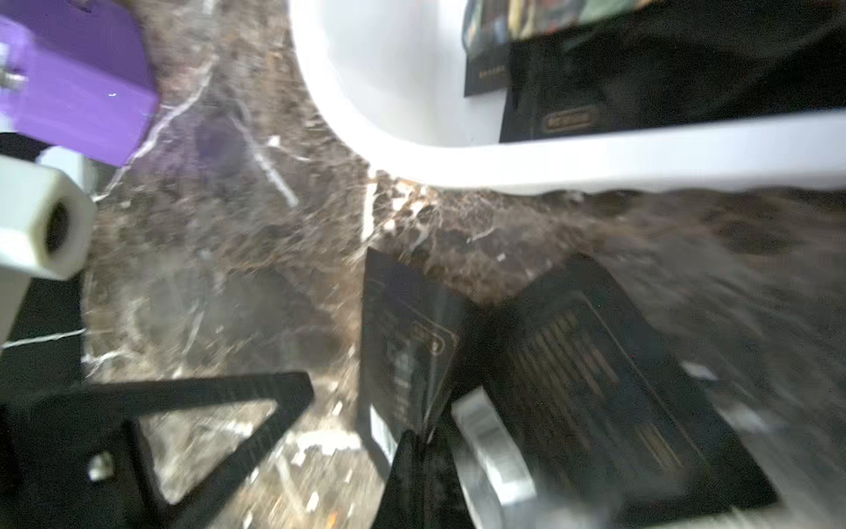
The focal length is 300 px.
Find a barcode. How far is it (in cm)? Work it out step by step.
Location: (498, 454)
Edges: (476, 458), (512, 439)
Size in the image = sqrt((512 - 476)^2 + (458 - 439)^2) = 41 px
Real size: about 1.7 cm
Distance = focal length * real size / size in the image = 300 * 1.7 / 41 = 12.4 cm
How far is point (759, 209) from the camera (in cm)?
8.1
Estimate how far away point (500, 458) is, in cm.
11.5
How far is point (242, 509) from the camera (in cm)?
19.8
